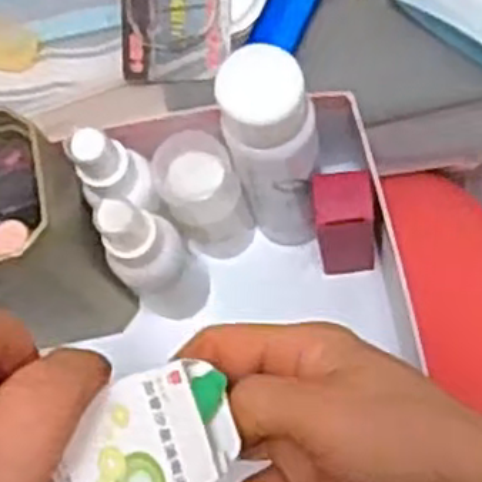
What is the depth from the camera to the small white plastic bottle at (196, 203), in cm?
47.1
